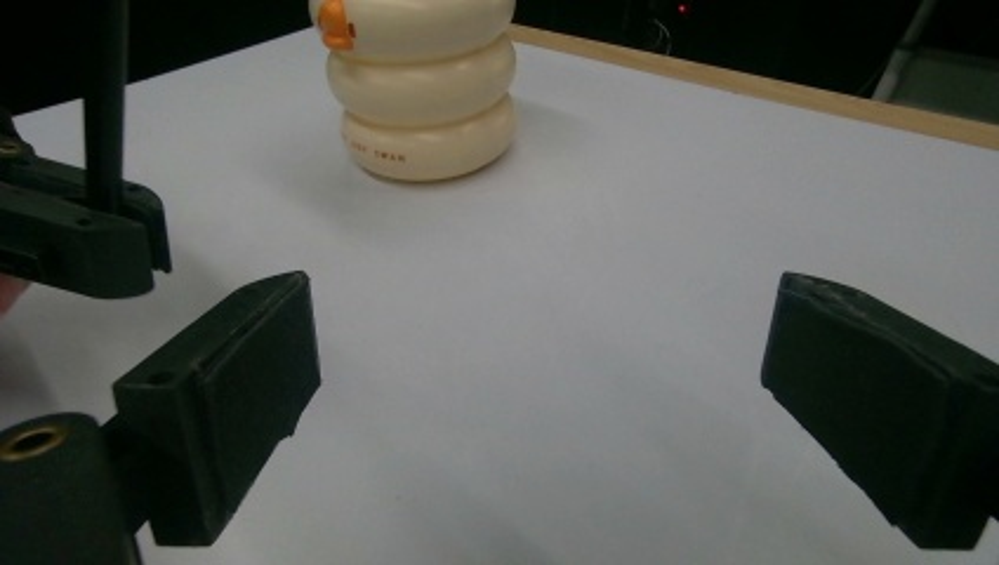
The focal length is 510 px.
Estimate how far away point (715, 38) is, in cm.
163.9
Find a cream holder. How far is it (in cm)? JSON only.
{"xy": [427, 100], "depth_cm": 24.6}
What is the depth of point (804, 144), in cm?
30.5
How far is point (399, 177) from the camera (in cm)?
27.6
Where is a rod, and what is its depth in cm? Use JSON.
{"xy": [111, 107], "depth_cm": 11.2}
